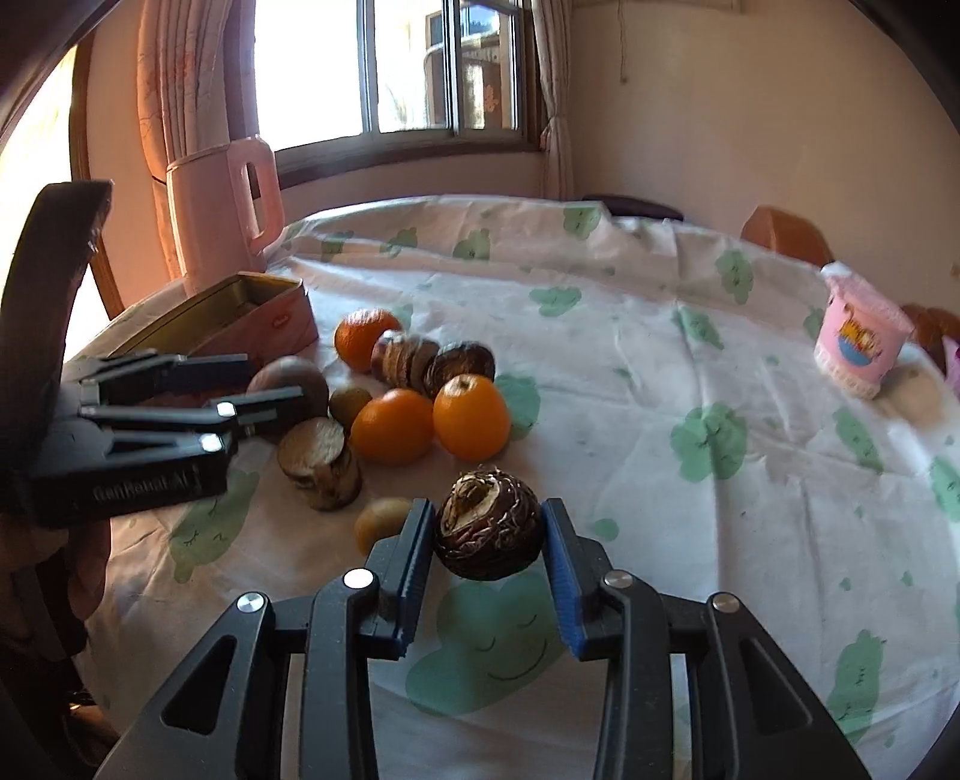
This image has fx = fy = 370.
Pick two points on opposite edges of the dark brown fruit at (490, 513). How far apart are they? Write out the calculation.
True span ≈ 3.5 cm
Edge pixels: (490, 468), (490, 581)
Apparent span = 581 − 468 = 113 px
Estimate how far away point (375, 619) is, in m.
0.064
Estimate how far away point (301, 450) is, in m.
0.144
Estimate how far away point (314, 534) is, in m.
0.143
